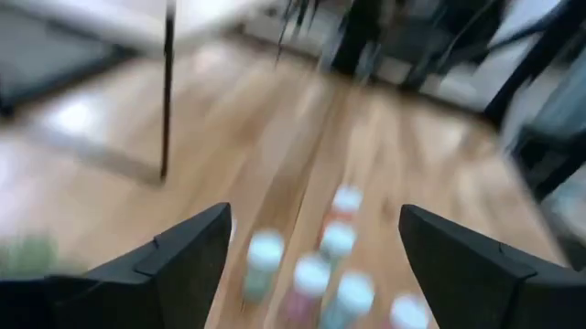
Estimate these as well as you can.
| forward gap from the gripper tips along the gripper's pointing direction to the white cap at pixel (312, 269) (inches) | 3 |
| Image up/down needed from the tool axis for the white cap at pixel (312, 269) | down |
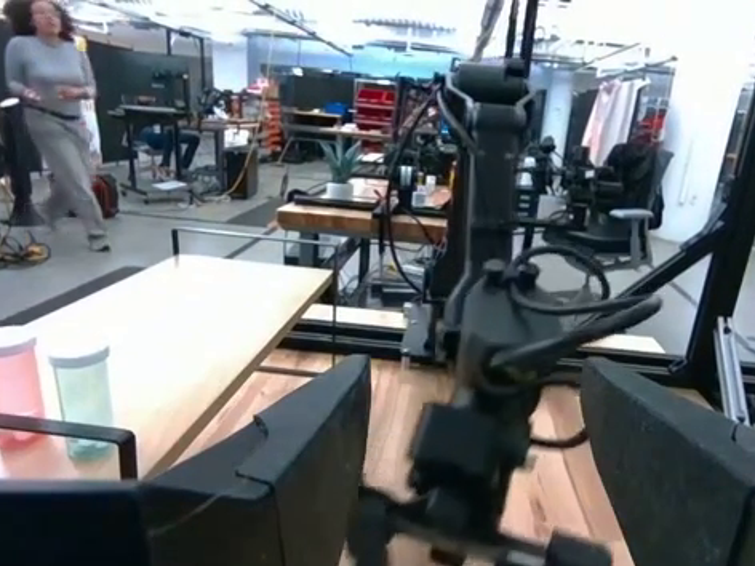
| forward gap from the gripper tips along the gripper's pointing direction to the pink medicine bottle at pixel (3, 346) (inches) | 5 |
